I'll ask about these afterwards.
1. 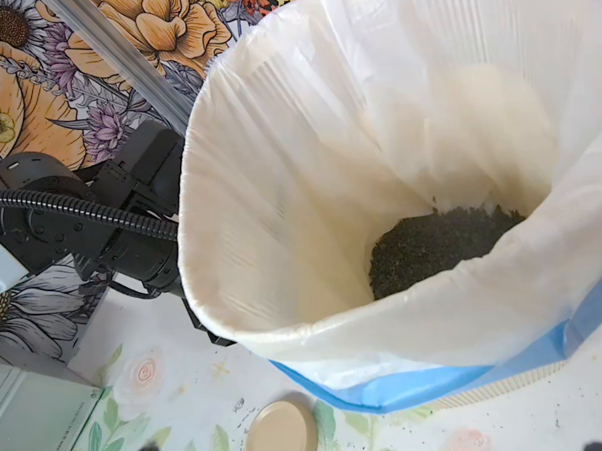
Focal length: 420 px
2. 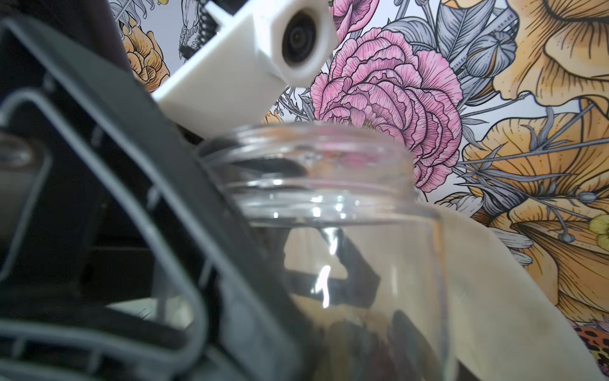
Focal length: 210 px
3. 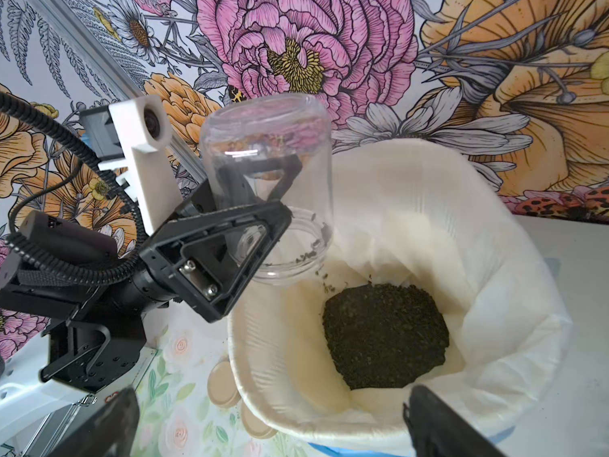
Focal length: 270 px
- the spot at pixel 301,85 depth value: 18.9 inches
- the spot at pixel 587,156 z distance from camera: 16.3 inches
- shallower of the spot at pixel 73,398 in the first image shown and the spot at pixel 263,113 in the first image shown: the spot at pixel 263,113 in the first image shown
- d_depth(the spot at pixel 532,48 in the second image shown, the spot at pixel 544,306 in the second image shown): 3.7 inches
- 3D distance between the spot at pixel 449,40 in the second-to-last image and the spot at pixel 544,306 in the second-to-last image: 12.8 inches
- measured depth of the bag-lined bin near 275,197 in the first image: 13.6 inches
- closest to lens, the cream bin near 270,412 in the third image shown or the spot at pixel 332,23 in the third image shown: the cream bin near 270,412 in the third image shown
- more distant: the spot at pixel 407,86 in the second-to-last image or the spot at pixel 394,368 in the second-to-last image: the spot at pixel 407,86 in the second-to-last image
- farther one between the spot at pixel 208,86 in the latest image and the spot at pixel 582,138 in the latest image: the spot at pixel 208,86 in the latest image
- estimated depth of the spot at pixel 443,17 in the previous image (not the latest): 11.9 inches
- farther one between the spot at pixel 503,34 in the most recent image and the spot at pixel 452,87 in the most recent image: the spot at pixel 452,87 in the most recent image
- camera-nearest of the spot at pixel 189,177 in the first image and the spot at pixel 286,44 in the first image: the spot at pixel 189,177 in the first image
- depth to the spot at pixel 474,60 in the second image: 11.8 inches
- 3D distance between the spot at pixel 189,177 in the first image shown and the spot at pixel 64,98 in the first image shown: 23.7 inches
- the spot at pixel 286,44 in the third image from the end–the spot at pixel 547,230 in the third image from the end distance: 9.8 inches
